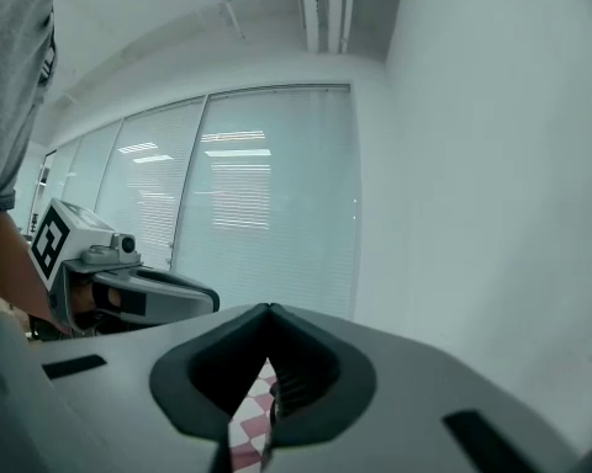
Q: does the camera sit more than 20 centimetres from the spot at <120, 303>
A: No
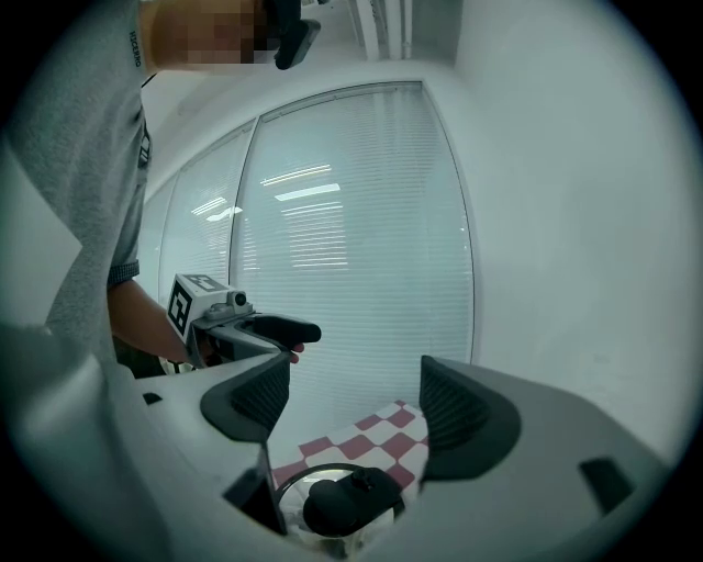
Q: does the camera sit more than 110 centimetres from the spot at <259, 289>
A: No
